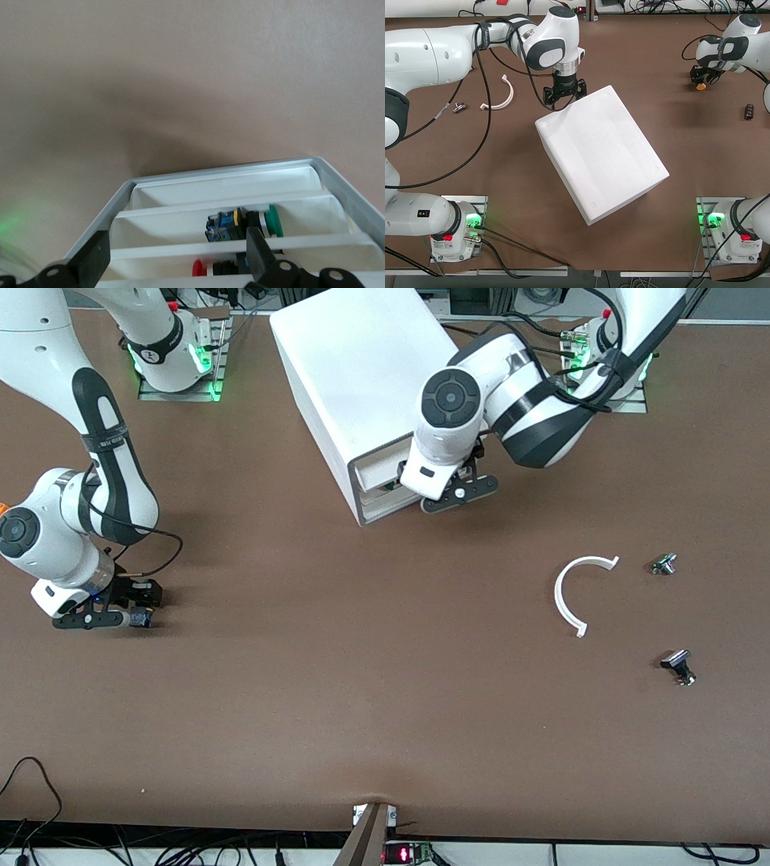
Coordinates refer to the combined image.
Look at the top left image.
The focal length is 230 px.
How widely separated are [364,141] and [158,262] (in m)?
0.288

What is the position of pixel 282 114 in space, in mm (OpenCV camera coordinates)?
(113, -42, 298)

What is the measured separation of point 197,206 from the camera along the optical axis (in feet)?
0.883

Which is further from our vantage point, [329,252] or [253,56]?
[253,56]

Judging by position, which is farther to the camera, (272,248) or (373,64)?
(373,64)

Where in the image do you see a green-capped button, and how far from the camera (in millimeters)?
[273,220], 230 millimeters

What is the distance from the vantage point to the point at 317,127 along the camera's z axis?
11.72 inches

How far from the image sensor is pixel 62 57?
30.9cm

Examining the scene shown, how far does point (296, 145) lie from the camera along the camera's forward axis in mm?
310

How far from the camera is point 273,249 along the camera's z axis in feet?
0.608

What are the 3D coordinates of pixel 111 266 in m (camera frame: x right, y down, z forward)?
(-0.077, 0.111, 0.215)

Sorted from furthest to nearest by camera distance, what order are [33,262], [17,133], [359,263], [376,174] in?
[33,262], [17,133], [376,174], [359,263]

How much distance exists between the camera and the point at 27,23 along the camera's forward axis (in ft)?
0.981

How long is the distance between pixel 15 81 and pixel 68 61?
3.68 inches

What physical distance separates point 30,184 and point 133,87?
0.861 feet

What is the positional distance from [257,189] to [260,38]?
0.187 m

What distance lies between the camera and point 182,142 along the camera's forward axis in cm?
33.1

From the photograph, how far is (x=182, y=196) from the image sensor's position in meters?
0.330
